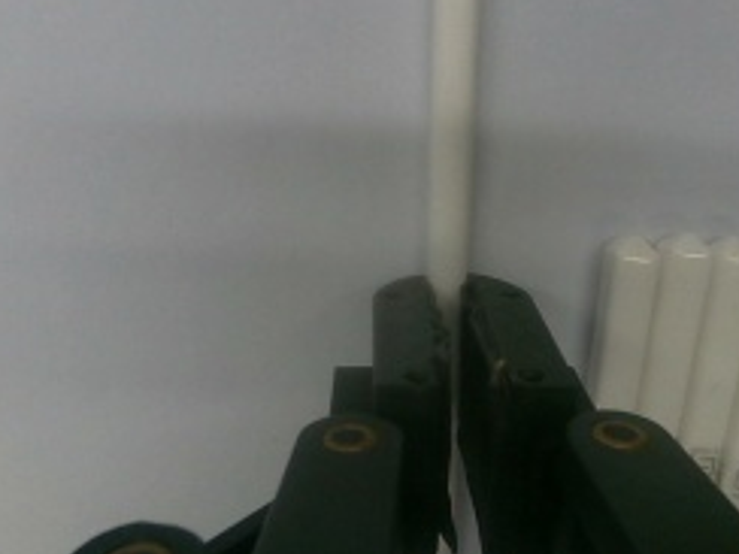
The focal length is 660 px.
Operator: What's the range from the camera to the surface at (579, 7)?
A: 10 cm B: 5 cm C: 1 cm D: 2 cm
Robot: A: 10 cm
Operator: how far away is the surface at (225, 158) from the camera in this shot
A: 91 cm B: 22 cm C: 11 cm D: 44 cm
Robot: C: 11 cm
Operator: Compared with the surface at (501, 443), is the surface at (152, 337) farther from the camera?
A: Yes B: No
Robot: A: Yes
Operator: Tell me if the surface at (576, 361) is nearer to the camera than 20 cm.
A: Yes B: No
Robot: A: Yes
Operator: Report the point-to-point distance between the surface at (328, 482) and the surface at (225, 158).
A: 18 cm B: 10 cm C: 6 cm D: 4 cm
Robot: C: 6 cm
